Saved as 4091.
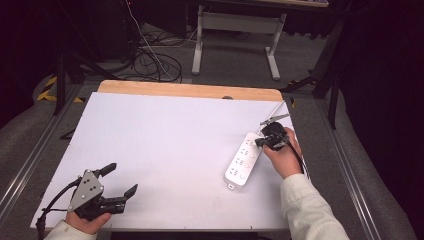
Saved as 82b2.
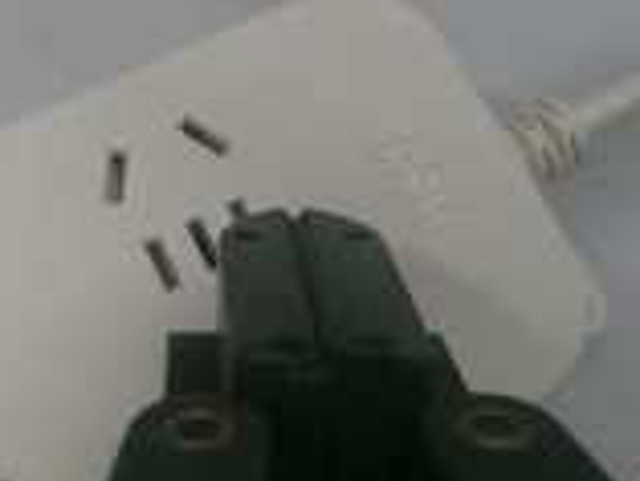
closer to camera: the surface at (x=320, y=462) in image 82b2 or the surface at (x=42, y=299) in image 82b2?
the surface at (x=320, y=462) in image 82b2
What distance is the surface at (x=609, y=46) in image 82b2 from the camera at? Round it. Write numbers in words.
seventeen centimetres
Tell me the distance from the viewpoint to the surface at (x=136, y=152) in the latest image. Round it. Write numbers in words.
twelve centimetres
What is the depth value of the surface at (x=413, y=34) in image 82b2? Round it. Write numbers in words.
thirteen centimetres
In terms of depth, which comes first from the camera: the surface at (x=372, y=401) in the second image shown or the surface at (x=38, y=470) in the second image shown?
the surface at (x=372, y=401) in the second image shown
